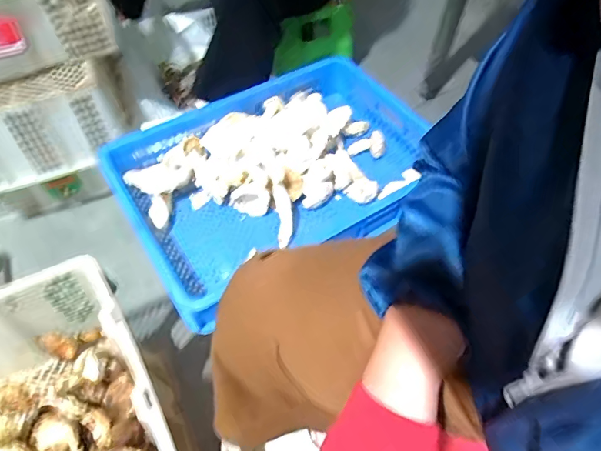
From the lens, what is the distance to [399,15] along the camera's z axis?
160.7 centimetres

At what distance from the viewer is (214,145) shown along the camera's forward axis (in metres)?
0.902

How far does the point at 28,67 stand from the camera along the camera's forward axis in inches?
33.38

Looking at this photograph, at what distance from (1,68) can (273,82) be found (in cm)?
52.2

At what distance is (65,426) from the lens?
0.529 metres

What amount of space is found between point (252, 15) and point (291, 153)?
1.140 ft

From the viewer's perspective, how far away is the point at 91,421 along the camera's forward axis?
548 millimetres

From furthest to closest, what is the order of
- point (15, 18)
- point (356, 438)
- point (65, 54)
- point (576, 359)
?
1. point (65, 54)
2. point (15, 18)
3. point (356, 438)
4. point (576, 359)

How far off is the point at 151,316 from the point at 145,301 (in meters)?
0.086

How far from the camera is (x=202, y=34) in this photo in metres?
1.319

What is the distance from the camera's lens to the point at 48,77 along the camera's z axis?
0.877 metres

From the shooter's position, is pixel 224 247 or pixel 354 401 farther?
pixel 224 247

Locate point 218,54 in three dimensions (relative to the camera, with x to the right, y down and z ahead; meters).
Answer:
(-0.172, -0.358, 0.917)

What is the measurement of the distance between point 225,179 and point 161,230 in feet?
0.501

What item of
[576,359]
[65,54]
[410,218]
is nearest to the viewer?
[576,359]

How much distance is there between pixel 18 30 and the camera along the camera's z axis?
78.1 centimetres

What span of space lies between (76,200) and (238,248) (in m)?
0.505

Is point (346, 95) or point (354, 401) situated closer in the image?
point (354, 401)

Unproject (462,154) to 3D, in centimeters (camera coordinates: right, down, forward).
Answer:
(12.2, -5.4, 33.0)

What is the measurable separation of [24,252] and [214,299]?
1.983 feet

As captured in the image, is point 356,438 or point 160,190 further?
point 160,190

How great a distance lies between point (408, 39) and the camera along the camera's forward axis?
5.401 ft

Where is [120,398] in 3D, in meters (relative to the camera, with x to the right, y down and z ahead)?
(-0.223, 0.214, 0.544)
